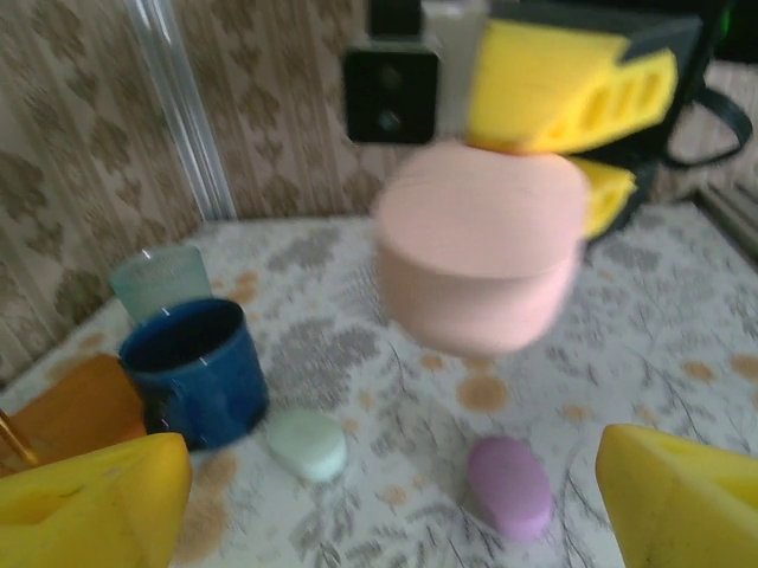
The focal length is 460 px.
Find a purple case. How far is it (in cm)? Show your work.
Pixel: (509, 485)
Edge pixels: (478, 501), (544, 474)
Apparent span = √((544 − 478)² + (501 − 474)²) = 71 px
True span ≈ 4.2 cm
Depth = focal length × true span / apparent span = 460 × 4.2 / 71 = 27.2 cm
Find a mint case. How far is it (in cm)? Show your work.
Pixel: (307, 444)
Edge pixels: (268, 425), (345, 463)
Apparent span = √((345 − 268)² + (463 − 425)²) = 86 px
True span ≈ 6.1 cm
Depth = focal length × true span / apparent span = 460 × 6.1 / 86 = 32.6 cm
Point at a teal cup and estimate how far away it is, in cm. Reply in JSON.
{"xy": [161, 283], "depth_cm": 37.7}
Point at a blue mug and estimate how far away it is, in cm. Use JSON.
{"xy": [194, 374], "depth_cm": 29.8}
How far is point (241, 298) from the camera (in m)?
0.528
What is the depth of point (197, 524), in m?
0.293
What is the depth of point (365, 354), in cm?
41.5
